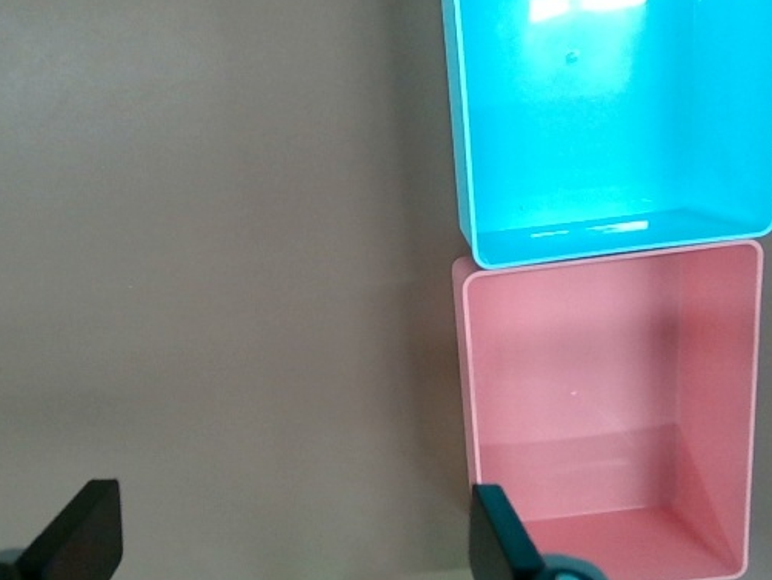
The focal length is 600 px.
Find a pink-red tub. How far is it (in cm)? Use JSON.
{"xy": [611, 365], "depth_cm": 59.8}
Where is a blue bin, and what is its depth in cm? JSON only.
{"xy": [618, 34], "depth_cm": 52.6}
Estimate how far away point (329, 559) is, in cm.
64.3
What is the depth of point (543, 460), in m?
0.622
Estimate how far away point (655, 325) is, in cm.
58.8
